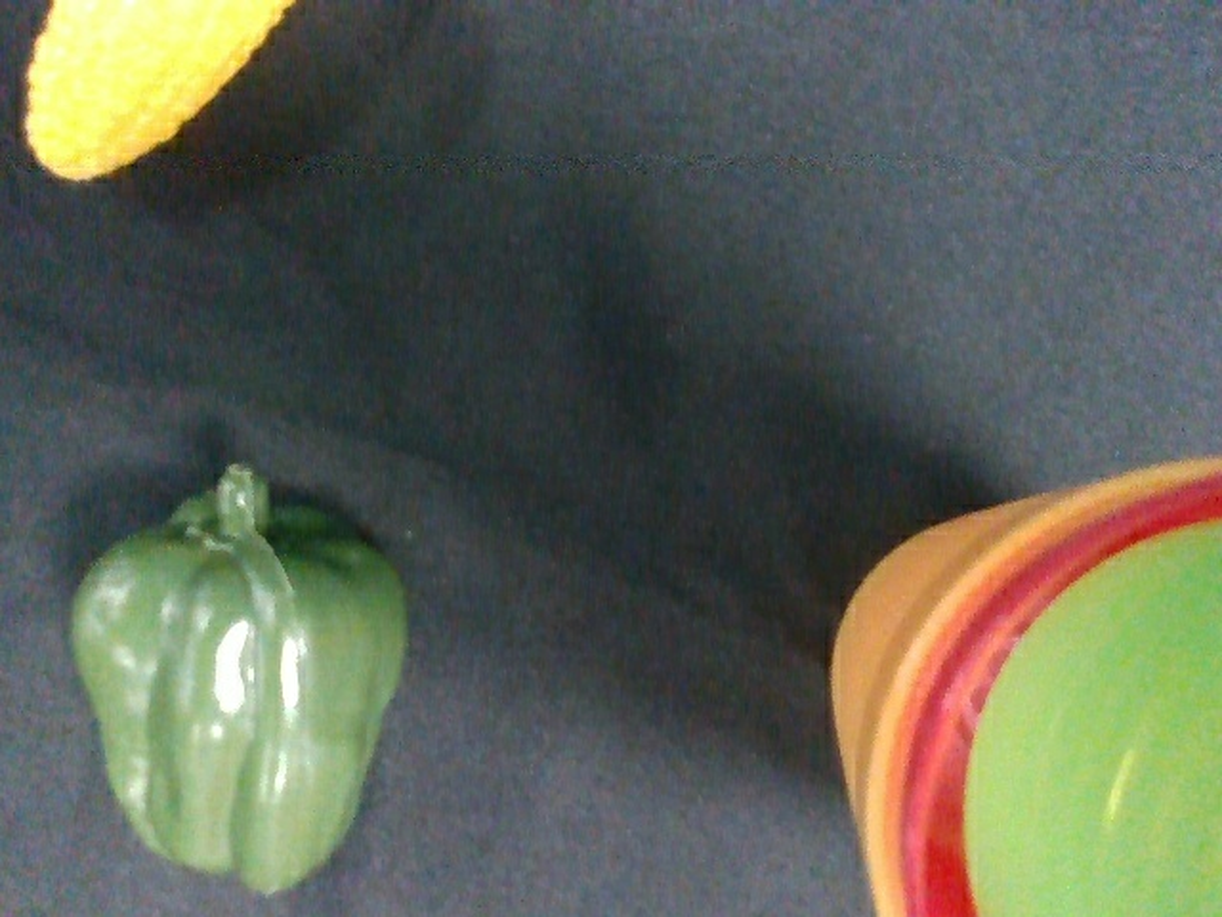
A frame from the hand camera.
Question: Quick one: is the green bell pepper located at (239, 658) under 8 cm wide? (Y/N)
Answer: Y.

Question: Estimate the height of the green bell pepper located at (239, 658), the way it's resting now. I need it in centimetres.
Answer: 4.3

